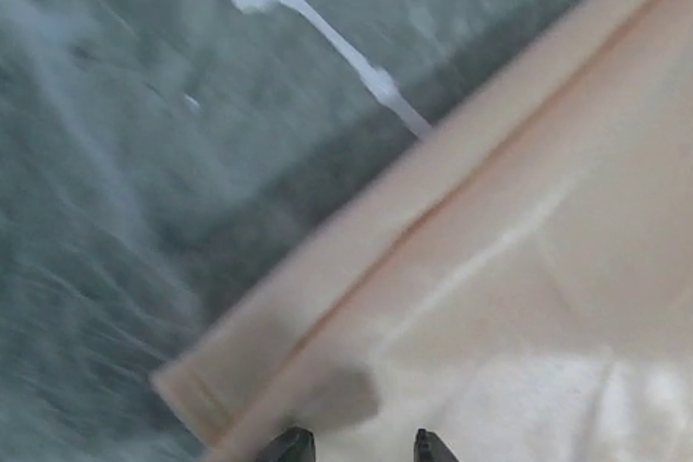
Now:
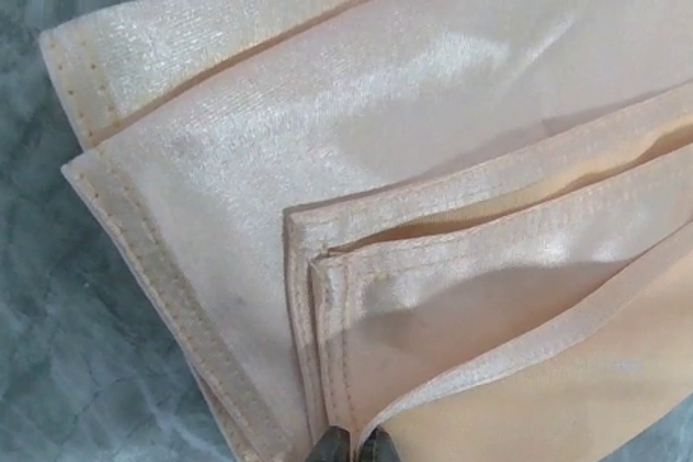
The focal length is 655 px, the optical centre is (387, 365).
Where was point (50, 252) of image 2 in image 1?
out of view
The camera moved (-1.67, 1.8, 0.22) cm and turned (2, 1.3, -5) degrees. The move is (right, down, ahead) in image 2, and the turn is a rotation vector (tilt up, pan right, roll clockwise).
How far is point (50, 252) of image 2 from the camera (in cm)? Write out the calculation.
Same point in image 1: out of view, so can't triangulate
Depth ≈ 11.9 cm
